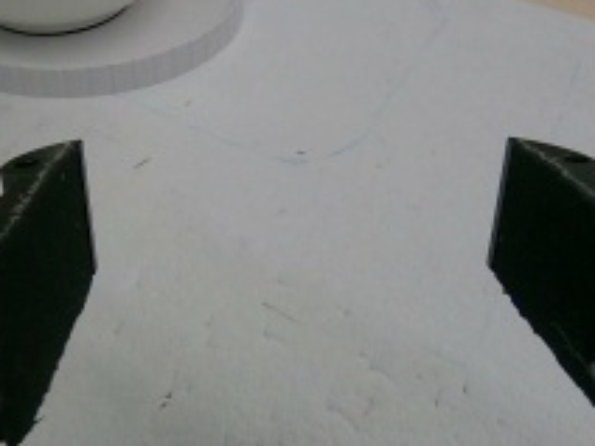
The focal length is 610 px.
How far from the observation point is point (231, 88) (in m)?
0.277

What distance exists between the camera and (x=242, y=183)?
23.6 cm

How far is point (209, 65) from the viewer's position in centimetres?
28.9

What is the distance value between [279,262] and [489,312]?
71mm

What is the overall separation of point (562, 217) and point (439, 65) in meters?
0.224

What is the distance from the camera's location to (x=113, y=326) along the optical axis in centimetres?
18.7

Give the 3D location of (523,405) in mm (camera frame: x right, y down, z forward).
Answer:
(65, 53, 185)

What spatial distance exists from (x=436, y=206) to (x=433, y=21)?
5.65 inches

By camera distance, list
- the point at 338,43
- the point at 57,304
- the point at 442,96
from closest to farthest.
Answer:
1. the point at 57,304
2. the point at 442,96
3. the point at 338,43

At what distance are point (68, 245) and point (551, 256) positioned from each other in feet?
0.256

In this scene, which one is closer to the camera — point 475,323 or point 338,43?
point 475,323

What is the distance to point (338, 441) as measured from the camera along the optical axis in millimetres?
171

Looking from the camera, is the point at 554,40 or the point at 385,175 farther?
the point at 554,40

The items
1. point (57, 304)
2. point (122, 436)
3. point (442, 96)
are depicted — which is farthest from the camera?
point (442, 96)

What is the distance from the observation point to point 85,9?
256 mm

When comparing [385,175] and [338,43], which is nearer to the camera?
[385,175]

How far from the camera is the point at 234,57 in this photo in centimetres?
29.6

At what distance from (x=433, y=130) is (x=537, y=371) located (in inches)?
4.56

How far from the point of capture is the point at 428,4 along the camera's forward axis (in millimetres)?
348

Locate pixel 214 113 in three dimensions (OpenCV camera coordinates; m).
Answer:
(-0.037, -0.048, 0.265)

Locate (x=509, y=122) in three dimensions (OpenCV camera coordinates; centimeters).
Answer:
(9.3, -4.5, 27.9)

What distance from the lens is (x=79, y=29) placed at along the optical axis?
0.908ft

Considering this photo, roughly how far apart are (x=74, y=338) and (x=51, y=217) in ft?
0.332
